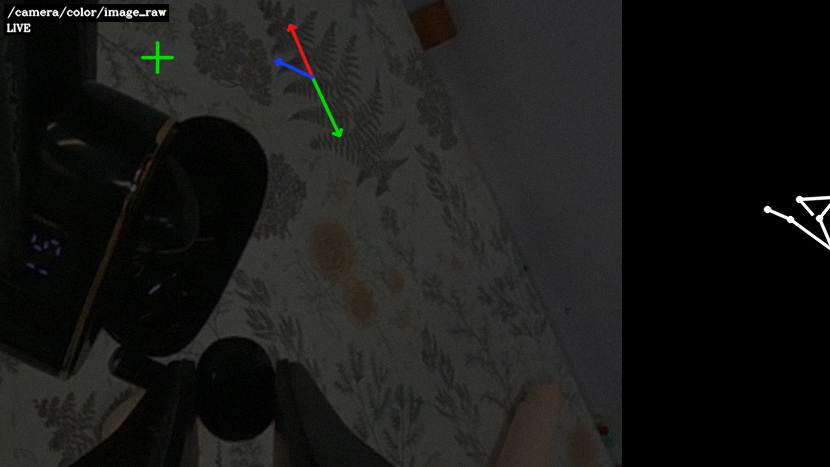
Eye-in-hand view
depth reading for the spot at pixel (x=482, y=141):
67.9 centimetres
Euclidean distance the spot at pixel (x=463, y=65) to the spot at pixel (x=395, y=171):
12.5 centimetres
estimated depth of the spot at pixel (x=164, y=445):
9.8 centimetres
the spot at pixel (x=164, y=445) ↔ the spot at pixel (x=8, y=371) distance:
31.5 centimetres
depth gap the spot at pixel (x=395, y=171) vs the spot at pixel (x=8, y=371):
21.6 centimetres
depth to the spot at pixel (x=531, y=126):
65.0 centimetres
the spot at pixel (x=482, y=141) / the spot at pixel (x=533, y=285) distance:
12.7 centimetres
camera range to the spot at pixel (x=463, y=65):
66.5 centimetres
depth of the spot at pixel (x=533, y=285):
69.4 centimetres
